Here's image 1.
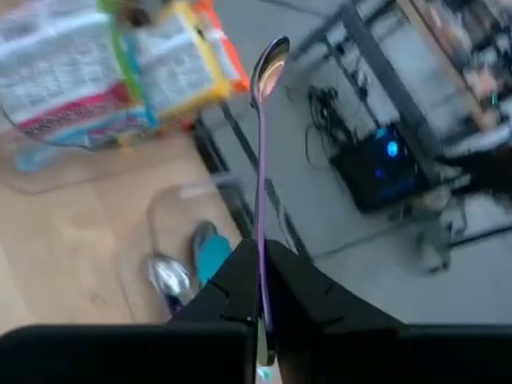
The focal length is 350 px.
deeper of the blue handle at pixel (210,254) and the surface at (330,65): The surface at (330,65)
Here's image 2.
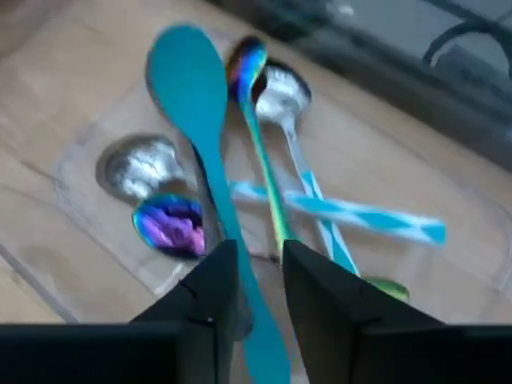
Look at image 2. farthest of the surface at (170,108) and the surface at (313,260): The surface at (170,108)
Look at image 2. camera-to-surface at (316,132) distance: 0.20 m
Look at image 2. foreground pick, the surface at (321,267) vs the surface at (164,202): The surface at (321,267)
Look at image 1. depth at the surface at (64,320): 0.27 m
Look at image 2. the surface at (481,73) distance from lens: 0.21 m
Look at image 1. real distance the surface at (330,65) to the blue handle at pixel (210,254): 2.74 m
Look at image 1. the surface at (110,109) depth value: 0.29 m
